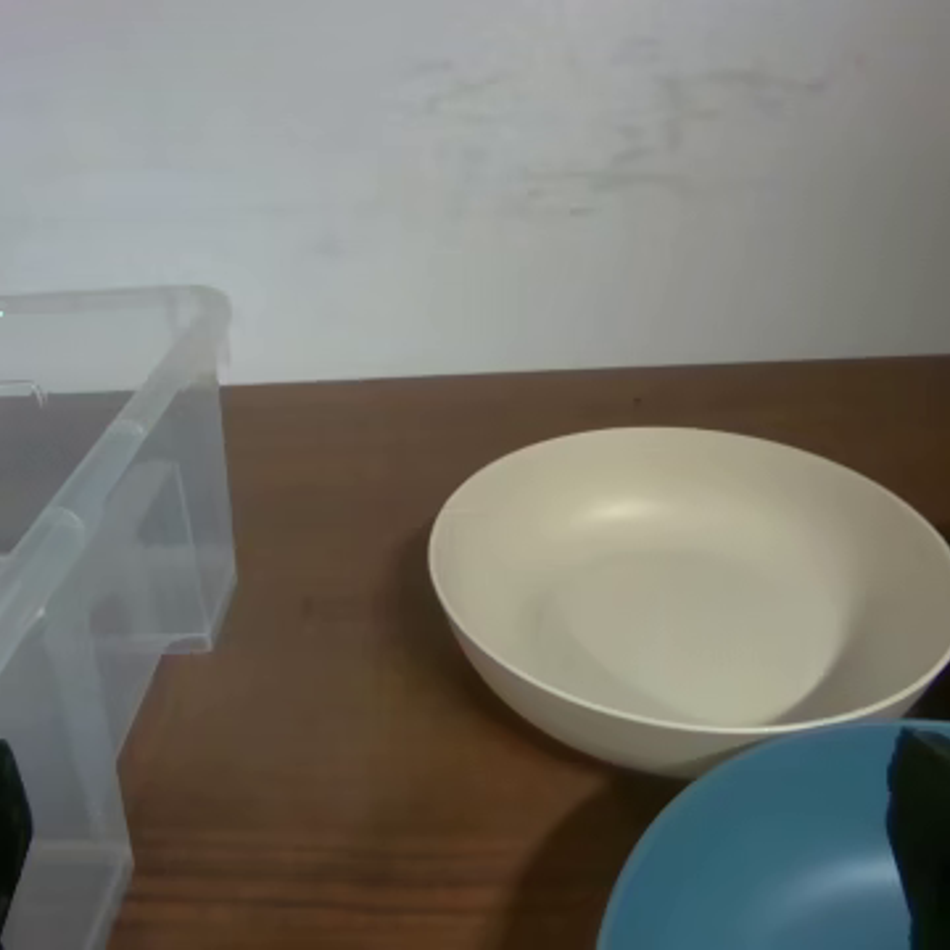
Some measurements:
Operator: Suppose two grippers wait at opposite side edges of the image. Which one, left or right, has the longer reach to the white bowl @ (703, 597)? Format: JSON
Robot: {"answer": "left"}
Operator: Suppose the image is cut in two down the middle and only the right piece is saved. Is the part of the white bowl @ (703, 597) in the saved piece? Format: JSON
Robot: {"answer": "yes"}
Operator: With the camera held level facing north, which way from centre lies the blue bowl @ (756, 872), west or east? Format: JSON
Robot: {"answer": "east"}
